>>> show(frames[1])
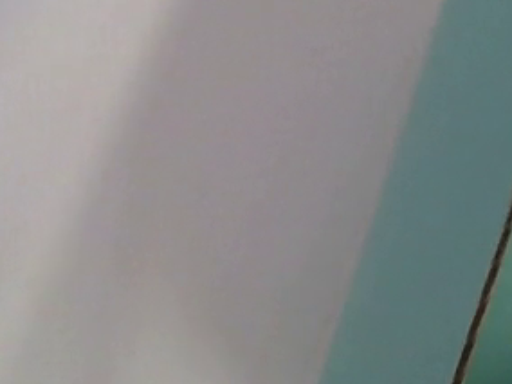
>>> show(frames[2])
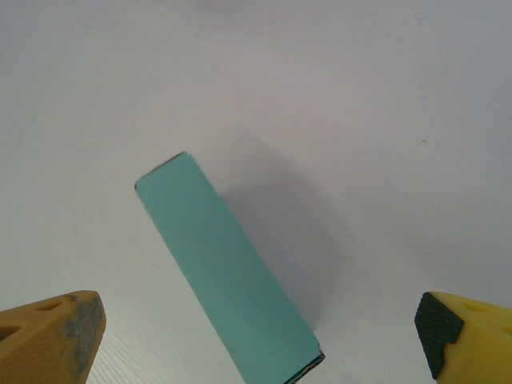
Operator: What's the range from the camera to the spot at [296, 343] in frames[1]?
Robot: 22.2 centimetres.
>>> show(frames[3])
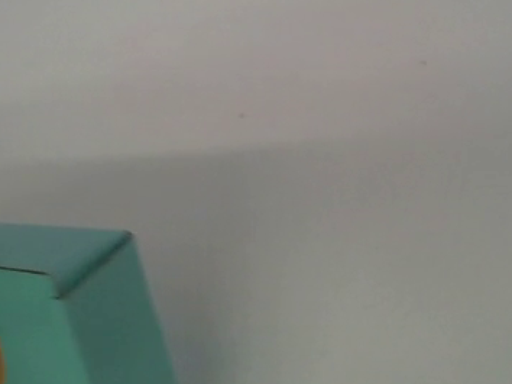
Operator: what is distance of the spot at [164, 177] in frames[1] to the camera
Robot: 23.1 centimetres.
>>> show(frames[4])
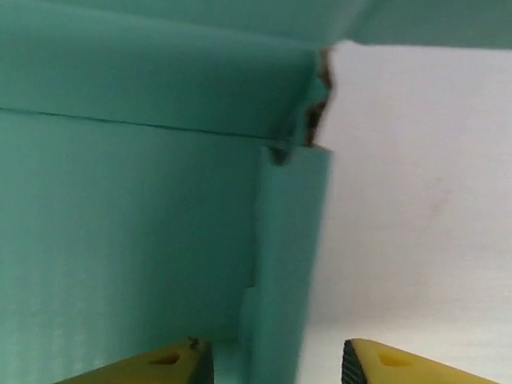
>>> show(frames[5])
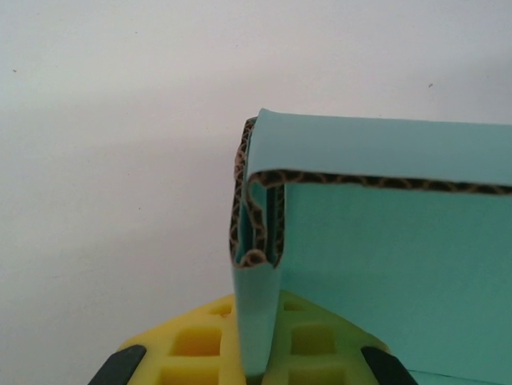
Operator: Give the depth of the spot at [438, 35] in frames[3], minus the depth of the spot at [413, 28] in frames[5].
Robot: 10.3 centimetres.
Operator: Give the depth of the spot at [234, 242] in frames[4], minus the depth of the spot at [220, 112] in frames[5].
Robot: -9.9 centimetres.
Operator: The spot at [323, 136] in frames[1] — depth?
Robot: 22.4 centimetres.
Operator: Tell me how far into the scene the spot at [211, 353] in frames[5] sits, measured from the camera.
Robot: 7.3 centimetres.
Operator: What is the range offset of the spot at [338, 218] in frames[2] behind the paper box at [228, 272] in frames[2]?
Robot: 11.1 centimetres.
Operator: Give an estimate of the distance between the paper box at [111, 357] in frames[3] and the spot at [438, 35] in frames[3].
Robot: 28.1 centimetres.
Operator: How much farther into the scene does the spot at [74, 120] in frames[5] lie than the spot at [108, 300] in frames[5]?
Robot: 4.5 centimetres.
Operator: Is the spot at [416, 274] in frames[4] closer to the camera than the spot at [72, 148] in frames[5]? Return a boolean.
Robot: True
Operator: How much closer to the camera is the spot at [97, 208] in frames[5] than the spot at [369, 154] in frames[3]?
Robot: 18.9 centimetres.
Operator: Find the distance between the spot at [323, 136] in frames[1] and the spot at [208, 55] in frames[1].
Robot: 4.6 centimetres.
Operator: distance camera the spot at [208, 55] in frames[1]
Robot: 23.2 centimetres.
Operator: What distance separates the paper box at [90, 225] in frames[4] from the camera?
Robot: 9.1 centimetres.
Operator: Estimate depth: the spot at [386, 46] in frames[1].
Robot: 22.3 centimetres.
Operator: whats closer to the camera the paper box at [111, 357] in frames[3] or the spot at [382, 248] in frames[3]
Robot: The paper box at [111, 357] in frames[3].
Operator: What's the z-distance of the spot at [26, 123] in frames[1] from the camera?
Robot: 23.9 centimetres.
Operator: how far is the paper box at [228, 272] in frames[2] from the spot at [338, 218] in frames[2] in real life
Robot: 14.5 centimetres.
